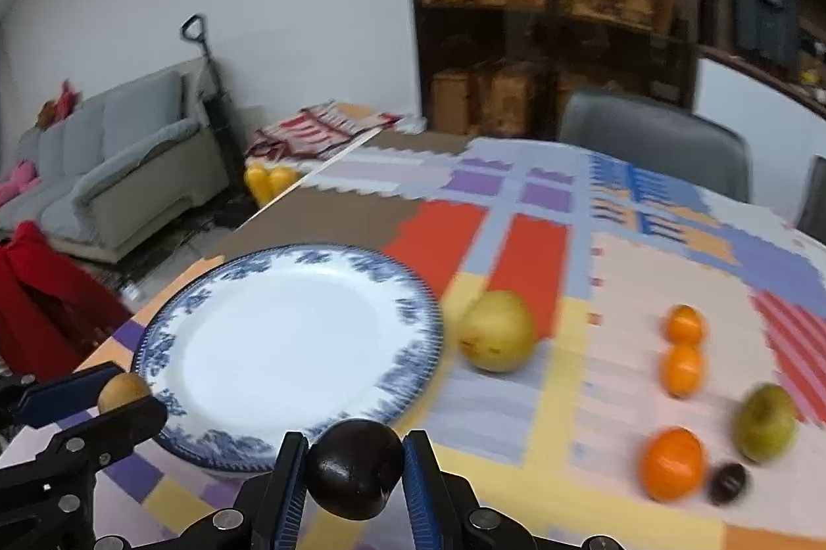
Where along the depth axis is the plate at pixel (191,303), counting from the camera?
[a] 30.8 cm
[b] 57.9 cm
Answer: [a] 30.8 cm
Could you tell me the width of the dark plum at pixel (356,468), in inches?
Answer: 1.0 in.
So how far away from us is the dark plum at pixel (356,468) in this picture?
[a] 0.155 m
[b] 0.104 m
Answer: [b] 0.104 m
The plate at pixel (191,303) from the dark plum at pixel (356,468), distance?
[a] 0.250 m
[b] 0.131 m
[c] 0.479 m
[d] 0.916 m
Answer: [a] 0.250 m
